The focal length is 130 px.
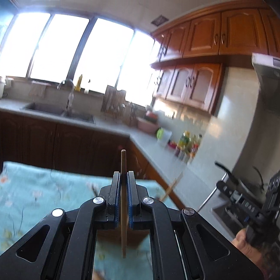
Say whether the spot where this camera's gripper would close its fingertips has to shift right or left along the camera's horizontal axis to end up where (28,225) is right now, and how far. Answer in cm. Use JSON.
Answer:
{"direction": "left", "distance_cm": 28.3}

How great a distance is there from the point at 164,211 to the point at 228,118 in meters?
0.937

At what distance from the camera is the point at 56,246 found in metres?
0.038

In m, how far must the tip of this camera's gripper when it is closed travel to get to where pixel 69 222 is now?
0.076

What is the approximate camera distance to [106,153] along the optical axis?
51.26 inches

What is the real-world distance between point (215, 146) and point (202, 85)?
489 millimetres

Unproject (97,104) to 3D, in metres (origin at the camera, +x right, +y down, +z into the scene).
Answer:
(-0.535, -0.449, 1.580)

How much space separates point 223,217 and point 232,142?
1.517 ft

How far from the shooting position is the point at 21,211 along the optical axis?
0.772ft

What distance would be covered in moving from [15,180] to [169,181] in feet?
2.444

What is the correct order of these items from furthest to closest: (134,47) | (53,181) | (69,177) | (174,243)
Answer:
(134,47), (69,177), (53,181), (174,243)

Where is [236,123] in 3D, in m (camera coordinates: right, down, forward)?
(0.639, -0.109, 0.704)

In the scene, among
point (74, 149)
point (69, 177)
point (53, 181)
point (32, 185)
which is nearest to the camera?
point (32, 185)

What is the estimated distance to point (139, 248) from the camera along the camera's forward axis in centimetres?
31.5

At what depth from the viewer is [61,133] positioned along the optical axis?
3.441 feet

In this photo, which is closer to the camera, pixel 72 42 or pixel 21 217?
pixel 21 217

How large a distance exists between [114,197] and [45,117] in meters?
1.191

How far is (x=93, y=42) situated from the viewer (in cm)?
140.7

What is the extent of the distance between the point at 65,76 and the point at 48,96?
1.281 ft

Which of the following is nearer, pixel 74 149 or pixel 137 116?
pixel 74 149

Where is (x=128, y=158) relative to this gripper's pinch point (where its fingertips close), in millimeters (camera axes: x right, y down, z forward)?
(-92, 138, 1118)

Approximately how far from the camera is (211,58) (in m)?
0.772

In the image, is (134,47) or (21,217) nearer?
(21,217)

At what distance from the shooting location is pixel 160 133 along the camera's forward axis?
4.338 feet

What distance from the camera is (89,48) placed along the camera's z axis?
56.02 inches

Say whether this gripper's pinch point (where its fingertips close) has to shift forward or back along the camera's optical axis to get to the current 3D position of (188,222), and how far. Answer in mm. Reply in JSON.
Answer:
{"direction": "back", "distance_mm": 69}

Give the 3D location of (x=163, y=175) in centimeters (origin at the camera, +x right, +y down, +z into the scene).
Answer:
(14.4, 21.2, 76.7)
